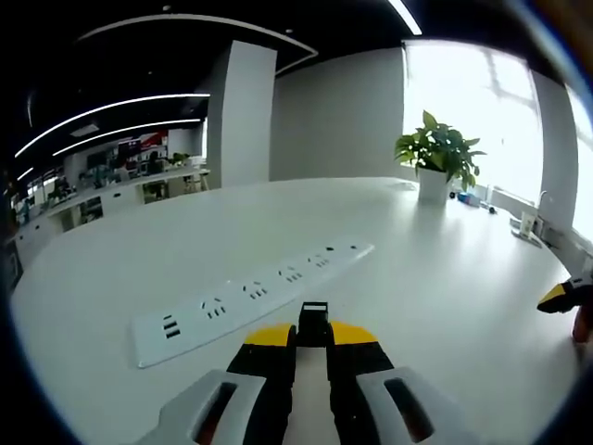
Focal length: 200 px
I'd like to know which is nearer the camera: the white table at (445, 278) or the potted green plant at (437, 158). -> The white table
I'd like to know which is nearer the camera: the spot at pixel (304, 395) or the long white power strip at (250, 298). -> The spot at pixel (304, 395)
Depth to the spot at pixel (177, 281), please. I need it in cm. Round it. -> 17 cm
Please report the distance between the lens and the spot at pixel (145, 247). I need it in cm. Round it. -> 23 cm
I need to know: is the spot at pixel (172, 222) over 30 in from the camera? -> No
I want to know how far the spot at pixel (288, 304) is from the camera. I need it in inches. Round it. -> 6 in
